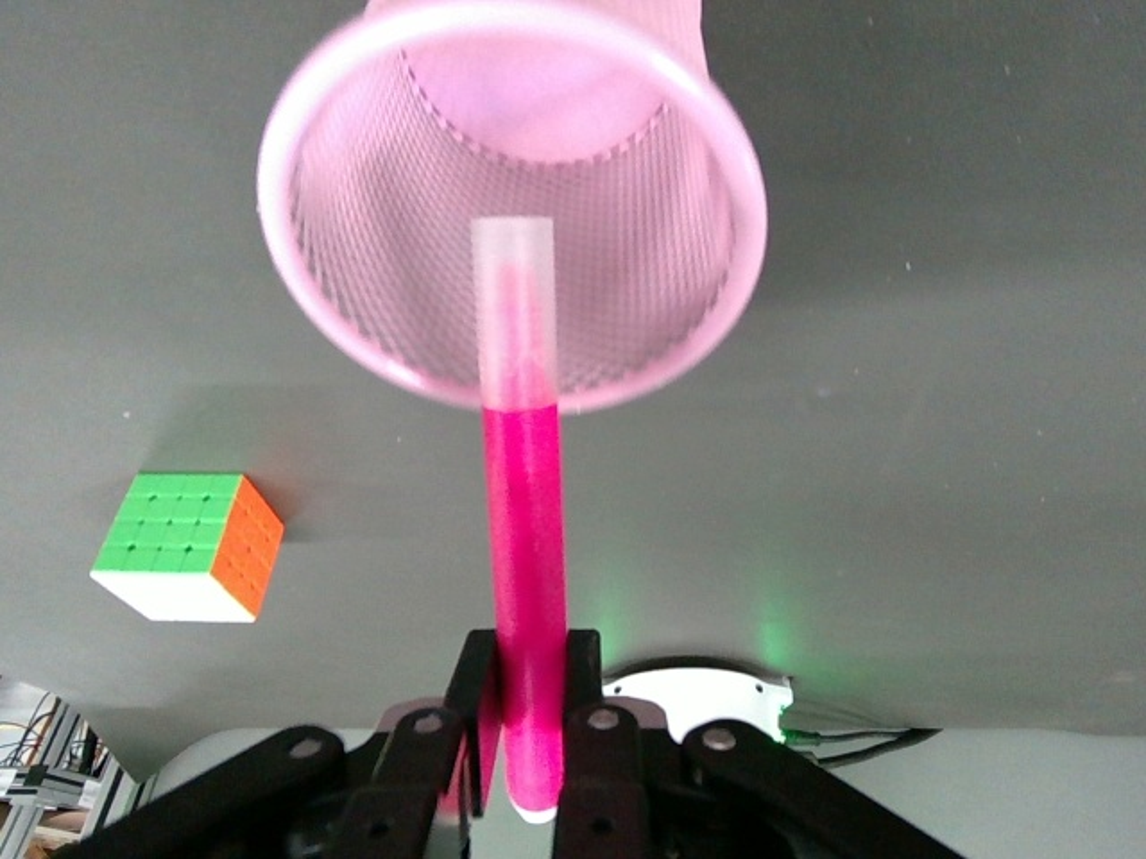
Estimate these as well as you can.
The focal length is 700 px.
If I want to set a napkin beside the small colour cube at (192,541) on the side facing the pink marker at (511,246), which side of the small colour cube at (192,541) is that in the image, right or left? -> right
If this photo were cropped to just its right half, would most of the small colour cube at (192,541) survive the crop? -> no
